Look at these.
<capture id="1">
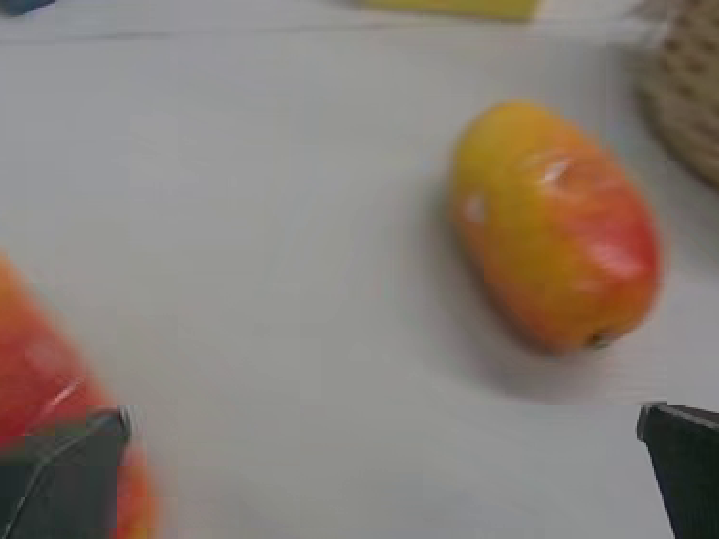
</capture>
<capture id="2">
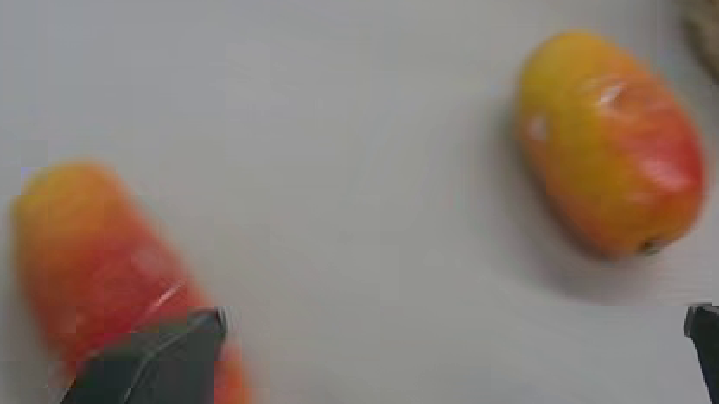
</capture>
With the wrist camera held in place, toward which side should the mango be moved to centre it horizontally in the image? left
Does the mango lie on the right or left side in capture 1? right
